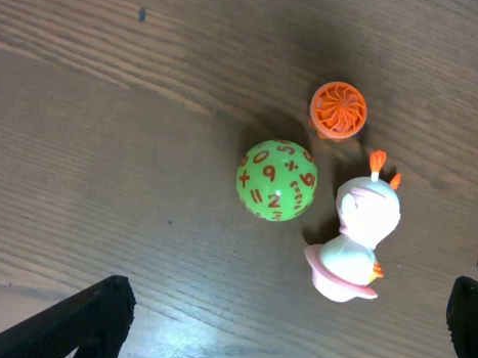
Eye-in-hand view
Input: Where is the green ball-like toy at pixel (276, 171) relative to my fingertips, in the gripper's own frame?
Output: left by 0.005 m, down by 0.030 m and forward by 0.148 m
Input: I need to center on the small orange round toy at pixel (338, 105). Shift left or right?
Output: right
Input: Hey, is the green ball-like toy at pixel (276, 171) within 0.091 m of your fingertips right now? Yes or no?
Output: no
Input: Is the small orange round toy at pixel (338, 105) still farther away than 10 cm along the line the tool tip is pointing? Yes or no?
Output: yes
